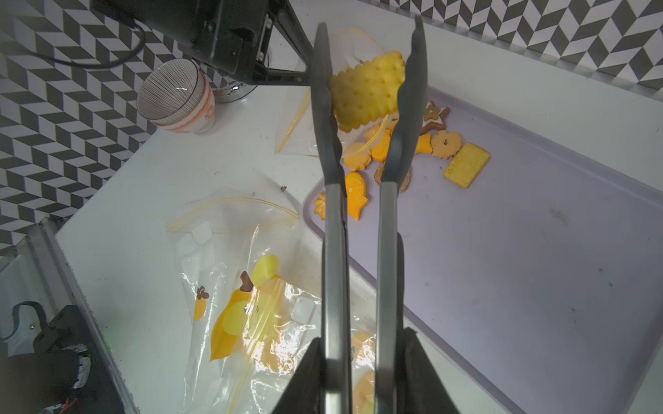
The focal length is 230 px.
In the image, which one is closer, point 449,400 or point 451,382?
point 449,400

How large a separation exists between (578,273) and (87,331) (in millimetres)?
647

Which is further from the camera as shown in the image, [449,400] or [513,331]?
[513,331]

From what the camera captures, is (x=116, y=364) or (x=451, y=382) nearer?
(x=451, y=382)

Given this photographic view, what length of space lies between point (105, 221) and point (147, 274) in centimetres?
15.1

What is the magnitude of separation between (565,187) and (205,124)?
54.4cm

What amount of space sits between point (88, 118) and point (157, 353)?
41.8cm

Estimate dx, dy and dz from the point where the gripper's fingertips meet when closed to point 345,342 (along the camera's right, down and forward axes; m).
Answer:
(0.001, -0.009, -0.015)

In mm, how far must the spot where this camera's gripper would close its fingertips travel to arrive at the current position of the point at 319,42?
139

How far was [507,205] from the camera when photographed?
284 millimetres

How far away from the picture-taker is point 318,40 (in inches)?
4.90

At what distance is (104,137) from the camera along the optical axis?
17.87 inches

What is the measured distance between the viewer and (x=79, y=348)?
325mm

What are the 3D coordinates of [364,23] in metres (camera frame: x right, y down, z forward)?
(0.045, -0.344, 0.453)

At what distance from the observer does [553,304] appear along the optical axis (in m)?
0.242

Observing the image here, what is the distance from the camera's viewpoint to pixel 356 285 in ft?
0.934

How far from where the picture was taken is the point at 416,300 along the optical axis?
267mm

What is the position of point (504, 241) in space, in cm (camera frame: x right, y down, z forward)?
(19.0, 3.1, 27.0)

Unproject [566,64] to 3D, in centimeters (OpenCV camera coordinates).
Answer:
(32.5, -20.1, 33.5)

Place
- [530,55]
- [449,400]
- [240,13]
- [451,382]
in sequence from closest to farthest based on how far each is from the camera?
[449,400] < [240,13] < [451,382] < [530,55]

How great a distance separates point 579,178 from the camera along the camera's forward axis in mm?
278

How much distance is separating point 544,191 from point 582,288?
0.106m

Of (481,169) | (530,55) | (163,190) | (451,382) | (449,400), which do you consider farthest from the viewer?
(163,190)

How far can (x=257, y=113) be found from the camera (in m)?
0.421

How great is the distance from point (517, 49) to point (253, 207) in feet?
1.538

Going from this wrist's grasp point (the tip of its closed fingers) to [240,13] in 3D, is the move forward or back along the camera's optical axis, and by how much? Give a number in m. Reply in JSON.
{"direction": "forward", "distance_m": 0.062}

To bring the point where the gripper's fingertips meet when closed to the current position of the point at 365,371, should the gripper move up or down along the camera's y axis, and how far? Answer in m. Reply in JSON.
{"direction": "down", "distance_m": 0.111}
